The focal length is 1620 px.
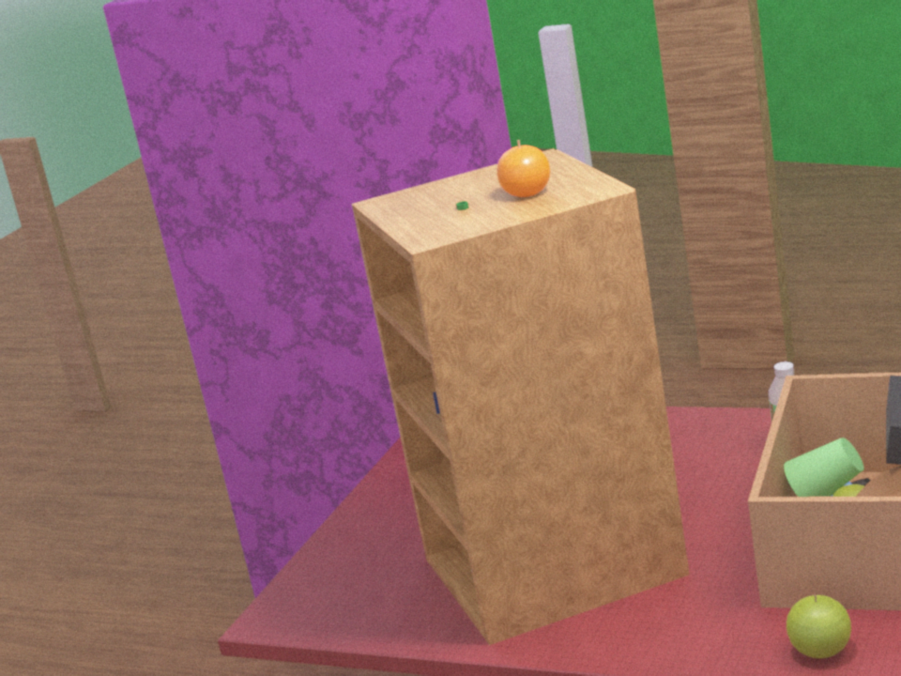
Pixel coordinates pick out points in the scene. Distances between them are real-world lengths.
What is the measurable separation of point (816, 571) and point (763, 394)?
2.244 metres

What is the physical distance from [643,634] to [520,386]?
39.5 centimetres

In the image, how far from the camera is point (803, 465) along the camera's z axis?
2.399m

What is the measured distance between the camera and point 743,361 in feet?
15.085

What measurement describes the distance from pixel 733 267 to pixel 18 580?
2.094m

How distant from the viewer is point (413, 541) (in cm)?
263.1

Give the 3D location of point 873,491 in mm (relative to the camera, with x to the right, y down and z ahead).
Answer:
(611, 222, 2344)

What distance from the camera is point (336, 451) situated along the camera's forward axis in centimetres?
348.4

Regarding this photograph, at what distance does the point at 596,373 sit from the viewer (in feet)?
7.324

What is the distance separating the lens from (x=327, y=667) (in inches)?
140.51

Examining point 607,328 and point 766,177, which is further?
point 766,177

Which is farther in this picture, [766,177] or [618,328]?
[766,177]

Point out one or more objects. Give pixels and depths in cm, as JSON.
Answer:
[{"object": "cup", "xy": [824, 469], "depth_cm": 238.1}]

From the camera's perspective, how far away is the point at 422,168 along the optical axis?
3.112 m

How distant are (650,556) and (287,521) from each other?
142.8 cm

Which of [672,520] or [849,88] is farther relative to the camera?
[849,88]

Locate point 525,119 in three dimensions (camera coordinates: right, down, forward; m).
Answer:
(0.325, -0.950, 7.062)

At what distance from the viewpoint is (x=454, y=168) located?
3085 millimetres
